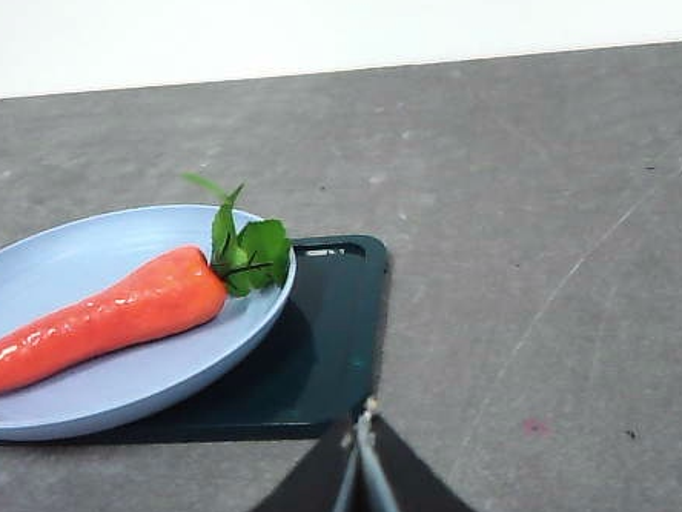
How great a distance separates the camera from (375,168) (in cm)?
52.8

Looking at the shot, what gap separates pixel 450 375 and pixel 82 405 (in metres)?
0.170

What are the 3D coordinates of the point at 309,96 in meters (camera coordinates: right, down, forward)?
(-0.031, -0.158, 0.698)

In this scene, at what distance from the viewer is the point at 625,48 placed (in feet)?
2.276

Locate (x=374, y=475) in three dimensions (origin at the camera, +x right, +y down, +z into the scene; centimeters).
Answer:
(0.5, 3.3, 10.2)

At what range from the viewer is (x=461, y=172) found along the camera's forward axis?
499 mm

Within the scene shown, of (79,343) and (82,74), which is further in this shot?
(82,74)

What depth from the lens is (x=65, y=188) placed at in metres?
0.573

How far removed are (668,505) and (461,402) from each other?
0.297ft

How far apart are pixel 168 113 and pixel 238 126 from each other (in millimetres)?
101

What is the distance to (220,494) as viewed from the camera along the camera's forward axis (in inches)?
10.80

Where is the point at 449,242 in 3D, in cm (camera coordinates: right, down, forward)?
(6.6, -0.8, 41.9)

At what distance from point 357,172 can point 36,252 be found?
22.8 cm

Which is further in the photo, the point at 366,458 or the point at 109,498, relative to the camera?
the point at 109,498

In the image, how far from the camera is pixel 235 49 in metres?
0.767

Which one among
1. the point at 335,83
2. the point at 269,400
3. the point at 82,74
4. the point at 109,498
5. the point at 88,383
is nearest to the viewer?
the point at 109,498

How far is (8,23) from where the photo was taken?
2.594 ft

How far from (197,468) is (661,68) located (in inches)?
21.73

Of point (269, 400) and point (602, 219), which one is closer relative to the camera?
point (269, 400)

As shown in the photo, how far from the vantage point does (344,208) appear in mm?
478

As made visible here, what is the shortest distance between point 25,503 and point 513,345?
0.225 meters

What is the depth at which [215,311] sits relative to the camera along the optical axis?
352 mm

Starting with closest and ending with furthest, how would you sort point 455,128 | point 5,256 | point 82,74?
point 5,256 → point 455,128 → point 82,74
